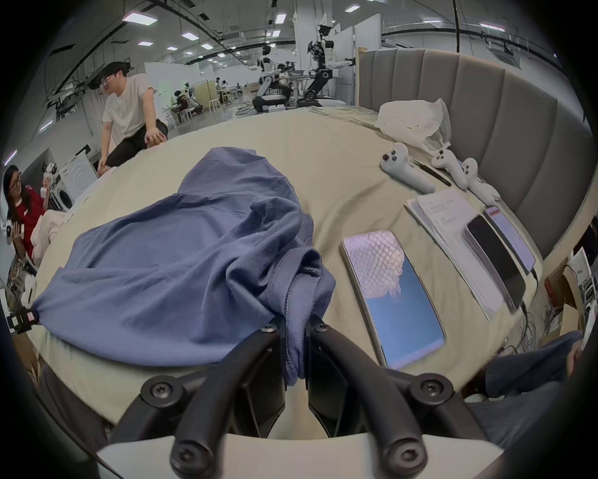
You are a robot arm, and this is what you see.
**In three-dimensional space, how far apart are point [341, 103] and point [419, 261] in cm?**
263.8 centimeters

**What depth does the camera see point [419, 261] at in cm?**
18.3 centimeters

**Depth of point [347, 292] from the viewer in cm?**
16.8 centimeters

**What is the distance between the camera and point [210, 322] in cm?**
13.4 centimeters

